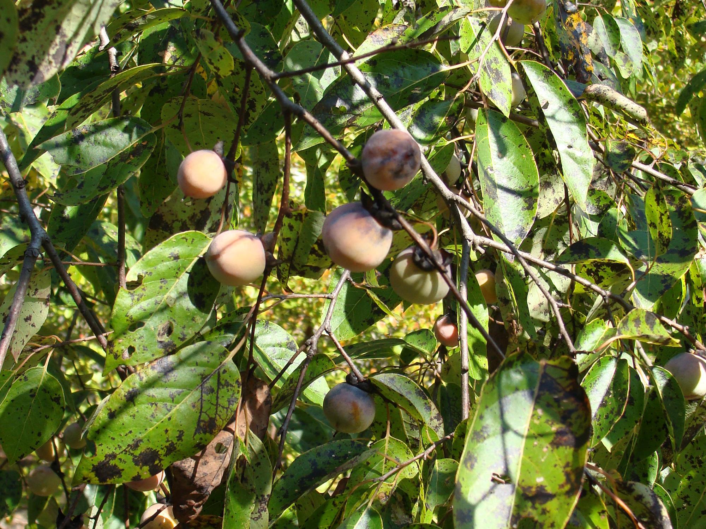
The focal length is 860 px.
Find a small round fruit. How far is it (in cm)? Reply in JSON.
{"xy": [355, 237], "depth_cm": 41.4}
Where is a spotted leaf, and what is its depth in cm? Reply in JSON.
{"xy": [160, 415], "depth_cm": 47.0}
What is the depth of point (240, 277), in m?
0.465
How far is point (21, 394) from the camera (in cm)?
61.0
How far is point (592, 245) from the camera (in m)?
0.603
